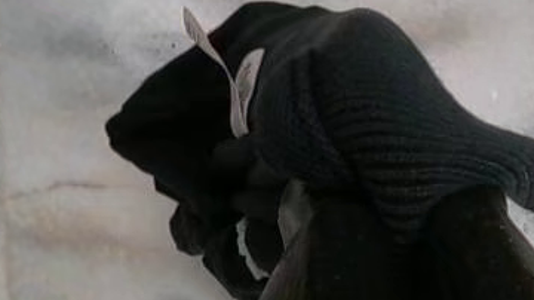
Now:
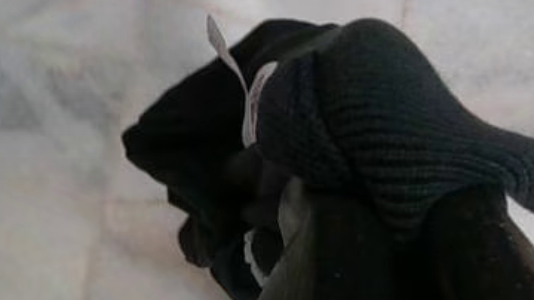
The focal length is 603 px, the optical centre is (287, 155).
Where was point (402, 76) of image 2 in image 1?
on the gripper
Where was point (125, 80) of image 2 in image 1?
out of view
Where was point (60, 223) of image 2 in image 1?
out of view
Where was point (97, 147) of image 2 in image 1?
out of view
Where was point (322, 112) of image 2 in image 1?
on the gripper
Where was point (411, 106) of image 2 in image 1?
on the gripper
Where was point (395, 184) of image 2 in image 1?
on the gripper
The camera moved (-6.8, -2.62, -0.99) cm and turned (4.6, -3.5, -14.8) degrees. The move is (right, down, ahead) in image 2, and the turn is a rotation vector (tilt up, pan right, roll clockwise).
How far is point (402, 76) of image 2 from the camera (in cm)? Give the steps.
Same point in image 1: it moves with the camera, so can't triangulate
Depth ≈ 8.3 cm
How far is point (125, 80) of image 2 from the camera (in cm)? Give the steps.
Same point in image 1: out of view, so can't triangulate
Depth ≈ 66.2 cm
